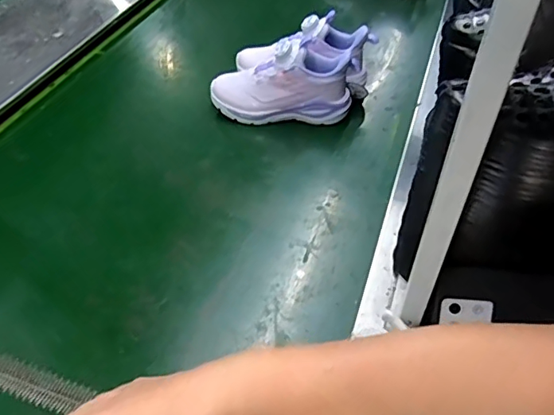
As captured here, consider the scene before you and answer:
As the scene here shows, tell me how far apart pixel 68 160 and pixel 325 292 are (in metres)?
0.395

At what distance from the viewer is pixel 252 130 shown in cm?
77.7

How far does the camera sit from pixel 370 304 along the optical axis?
1.709ft

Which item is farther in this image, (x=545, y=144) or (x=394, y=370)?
(x=545, y=144)

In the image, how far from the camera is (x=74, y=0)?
984 millimetres

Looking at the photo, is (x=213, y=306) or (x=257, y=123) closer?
(x=213, y=306)

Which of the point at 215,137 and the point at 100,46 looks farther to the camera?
the point at 100,46

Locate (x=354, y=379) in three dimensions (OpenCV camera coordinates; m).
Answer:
(0.044, 0.097, 0.288)

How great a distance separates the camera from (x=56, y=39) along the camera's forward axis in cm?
87.3

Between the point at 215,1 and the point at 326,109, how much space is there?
21.20 inches

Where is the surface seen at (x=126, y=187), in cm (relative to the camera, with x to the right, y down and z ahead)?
(-19.5, -2.6, 66.3)

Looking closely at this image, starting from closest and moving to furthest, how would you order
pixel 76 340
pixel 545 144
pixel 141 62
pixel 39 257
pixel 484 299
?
pixel 545 144 → pixel 484 299 → pixel 76 340 → pixel 39 257 → pixel 141 62

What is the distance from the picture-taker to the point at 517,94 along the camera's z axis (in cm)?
44.0

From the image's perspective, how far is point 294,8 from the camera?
1171mm

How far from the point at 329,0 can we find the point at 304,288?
846mm

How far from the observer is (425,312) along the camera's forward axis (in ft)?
1.548

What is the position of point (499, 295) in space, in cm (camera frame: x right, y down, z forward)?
(19.9, 7.9, 45.9)

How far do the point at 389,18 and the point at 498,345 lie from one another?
103.6cm

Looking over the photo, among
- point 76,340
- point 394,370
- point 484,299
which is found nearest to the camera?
point 394,370

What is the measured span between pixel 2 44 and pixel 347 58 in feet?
1.868

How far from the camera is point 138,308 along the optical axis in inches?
20.96

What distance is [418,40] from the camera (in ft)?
3.222

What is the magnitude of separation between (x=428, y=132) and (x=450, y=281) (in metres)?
0.138
